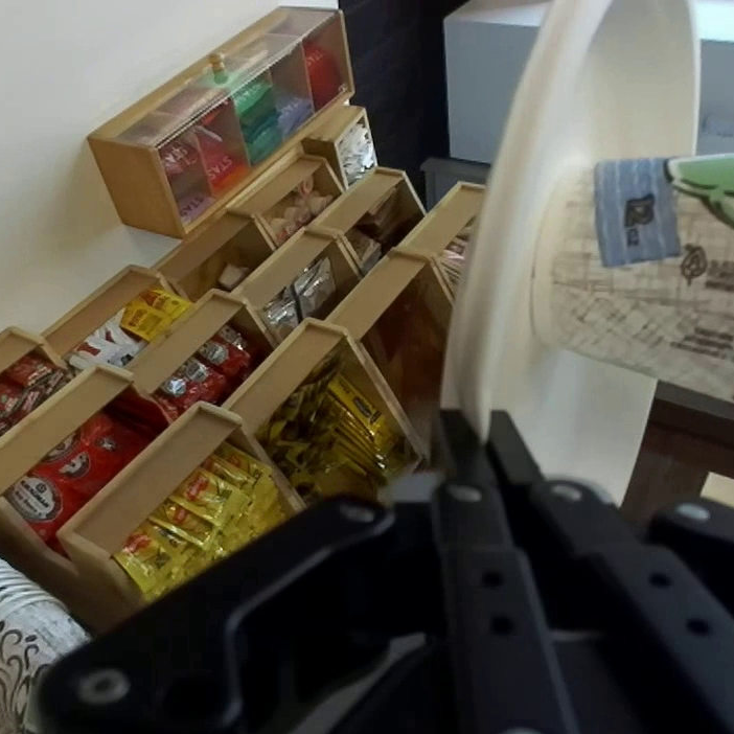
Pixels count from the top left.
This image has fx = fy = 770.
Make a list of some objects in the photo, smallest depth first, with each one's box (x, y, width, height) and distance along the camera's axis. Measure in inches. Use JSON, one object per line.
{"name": "wooden condiment organizer", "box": [60, 403, 243, 209], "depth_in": 22.8}
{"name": "wooden condiment organizer", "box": [88, 7, 266, 230], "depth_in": 30.9}
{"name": "wooden condiment organizer", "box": [131, 291, 143, 103], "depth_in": 32.3}
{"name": "wooden condiment organizer", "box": [43, 266, 134, 104], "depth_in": 33.4}
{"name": "wooden condiment organizer", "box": [327, 246, 126, 197], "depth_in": 35.1}
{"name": "wooden condiment organizer", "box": [233, 227, 127, 92], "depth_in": 36.6}
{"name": "wooden condiment organizer", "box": [155, 214, 120, 86], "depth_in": 36.8}
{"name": "wooden condiment organizer", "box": [313, 167, 112, 102], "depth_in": 39.9}
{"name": "wooden condiment organizer", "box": [228, 153, 115, 95], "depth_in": 40.2}
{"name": "wooden condiment organizer", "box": [301, 105, 72, 82], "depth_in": 42.2}

